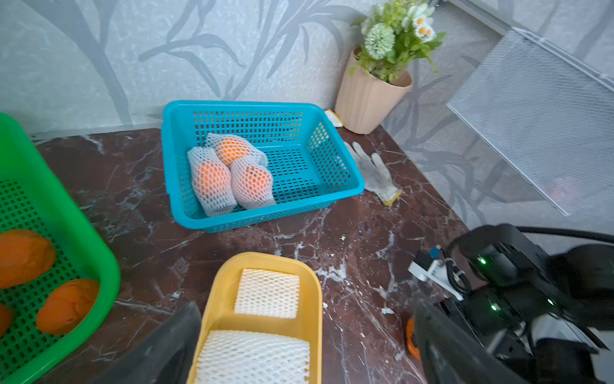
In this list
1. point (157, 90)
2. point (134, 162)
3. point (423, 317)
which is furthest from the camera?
point (157, 90)

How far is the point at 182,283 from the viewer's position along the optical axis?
348 mm

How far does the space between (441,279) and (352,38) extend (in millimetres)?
627

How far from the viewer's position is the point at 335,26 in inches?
22.78

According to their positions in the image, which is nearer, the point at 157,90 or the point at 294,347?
the point at 294,347

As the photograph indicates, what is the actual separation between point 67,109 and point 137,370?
0.591 meters

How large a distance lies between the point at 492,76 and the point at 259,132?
56.8 cm

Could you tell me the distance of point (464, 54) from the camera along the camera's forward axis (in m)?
0.618

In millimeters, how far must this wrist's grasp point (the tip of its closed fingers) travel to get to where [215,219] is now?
253

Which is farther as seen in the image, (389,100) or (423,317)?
(389,100)

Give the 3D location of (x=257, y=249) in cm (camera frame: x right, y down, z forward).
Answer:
(-9.2, 10.5, 41.5)

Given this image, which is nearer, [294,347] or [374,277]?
[294,347]

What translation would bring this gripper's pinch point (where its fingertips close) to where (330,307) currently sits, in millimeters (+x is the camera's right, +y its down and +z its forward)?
(46, 150, 302)

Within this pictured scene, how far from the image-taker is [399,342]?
15.79 inches

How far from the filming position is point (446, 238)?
0.586 m

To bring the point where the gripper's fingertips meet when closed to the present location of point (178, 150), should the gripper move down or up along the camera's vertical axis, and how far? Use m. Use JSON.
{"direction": "up", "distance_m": 0.118}

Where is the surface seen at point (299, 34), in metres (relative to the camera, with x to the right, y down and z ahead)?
(-0.015, -0.372, 0.546)

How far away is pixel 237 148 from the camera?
450 mm

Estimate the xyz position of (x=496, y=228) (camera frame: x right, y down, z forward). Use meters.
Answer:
(0.265, 0.049, 0.298)

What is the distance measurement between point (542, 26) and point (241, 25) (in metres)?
0.672

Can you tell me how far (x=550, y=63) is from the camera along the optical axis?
443mm

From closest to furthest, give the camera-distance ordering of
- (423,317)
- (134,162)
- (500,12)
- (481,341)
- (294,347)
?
(423,317)
(294,347)
(481,341)
(134,162)
(500,12)

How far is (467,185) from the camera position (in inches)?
27.02

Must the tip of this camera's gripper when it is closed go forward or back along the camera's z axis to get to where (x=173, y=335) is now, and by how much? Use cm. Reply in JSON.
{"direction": "back", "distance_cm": 1.7}

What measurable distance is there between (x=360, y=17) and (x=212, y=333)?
2.470 ft

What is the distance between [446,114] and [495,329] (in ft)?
1.947

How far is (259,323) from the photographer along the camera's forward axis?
0.341 meters
